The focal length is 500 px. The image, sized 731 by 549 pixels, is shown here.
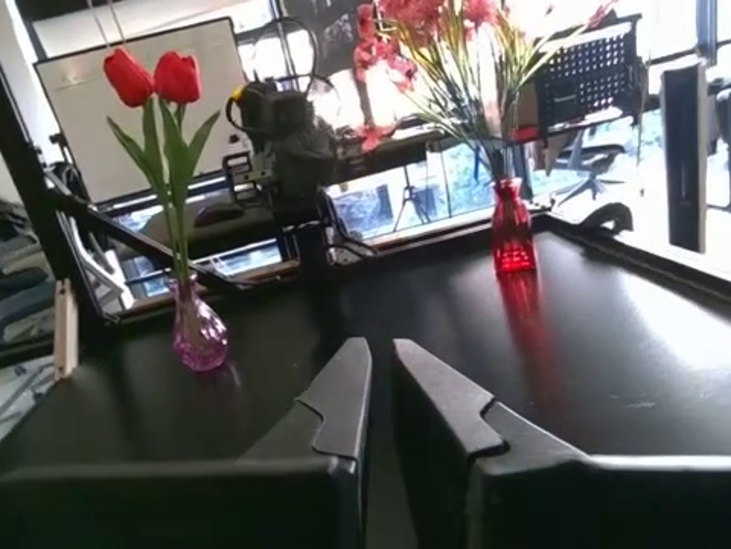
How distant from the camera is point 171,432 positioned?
1.489ft

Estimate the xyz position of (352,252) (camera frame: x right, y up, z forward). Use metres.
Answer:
(-0.021, 0.035, 0.783)

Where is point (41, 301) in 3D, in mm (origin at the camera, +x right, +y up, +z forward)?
(-1725, -142, 2533)

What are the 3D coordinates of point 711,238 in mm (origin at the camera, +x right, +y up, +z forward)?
(1816, 188, 2676)

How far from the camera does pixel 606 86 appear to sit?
224.8 cm

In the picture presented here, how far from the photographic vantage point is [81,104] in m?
2.912

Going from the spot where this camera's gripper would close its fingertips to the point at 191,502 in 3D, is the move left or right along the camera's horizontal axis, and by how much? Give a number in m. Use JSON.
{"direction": "left", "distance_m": 0.017}

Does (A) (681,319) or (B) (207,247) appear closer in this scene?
(A) (681,319)

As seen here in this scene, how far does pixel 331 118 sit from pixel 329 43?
2.908 feet

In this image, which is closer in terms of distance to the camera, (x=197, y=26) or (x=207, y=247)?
(x=207, y=247)

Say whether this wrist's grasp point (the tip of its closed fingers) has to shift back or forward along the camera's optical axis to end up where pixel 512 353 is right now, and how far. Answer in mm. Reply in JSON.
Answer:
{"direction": "forward", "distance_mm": 352}

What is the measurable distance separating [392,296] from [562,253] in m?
0.234

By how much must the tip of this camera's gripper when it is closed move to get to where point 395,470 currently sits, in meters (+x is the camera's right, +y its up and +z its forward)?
(0.016, -0.118, 0.239)

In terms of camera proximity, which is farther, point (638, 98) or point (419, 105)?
point (638, 98)

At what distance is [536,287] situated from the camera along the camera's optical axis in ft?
1.929

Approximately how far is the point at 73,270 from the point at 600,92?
228.8 cm

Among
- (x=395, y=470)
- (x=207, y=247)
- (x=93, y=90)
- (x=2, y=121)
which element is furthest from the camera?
(x=93, y=90)

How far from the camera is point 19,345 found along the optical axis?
2.454ft

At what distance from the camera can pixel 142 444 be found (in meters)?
0.444

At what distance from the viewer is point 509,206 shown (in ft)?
2.047

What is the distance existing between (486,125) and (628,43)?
207.8 cm

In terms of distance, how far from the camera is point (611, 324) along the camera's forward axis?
1.561ft

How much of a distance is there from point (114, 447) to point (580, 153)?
11.813 ft

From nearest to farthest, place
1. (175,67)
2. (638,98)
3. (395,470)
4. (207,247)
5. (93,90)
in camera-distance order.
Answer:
(395,470) → (175,67) → (207,247) → (638,98) → (93,90)

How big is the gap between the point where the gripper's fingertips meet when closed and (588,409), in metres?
0.313

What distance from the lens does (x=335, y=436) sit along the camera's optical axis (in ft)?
0.209

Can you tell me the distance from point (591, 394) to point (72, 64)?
11.261 feet
